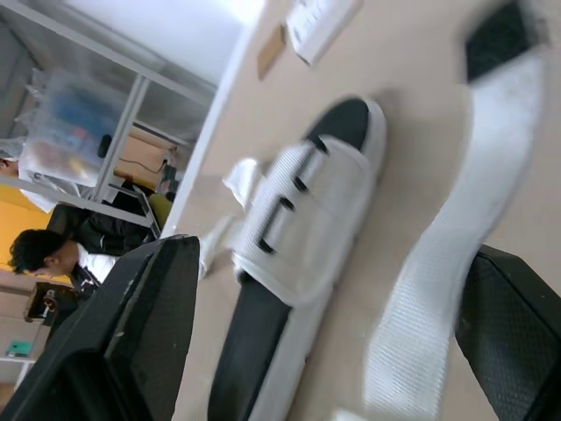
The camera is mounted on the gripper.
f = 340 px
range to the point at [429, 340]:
0.081 m
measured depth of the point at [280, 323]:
0.218 m
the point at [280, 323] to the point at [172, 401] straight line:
0.148 m
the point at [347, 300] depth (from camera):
0.219 m
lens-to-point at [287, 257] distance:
0.205 m
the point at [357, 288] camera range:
0.216 m
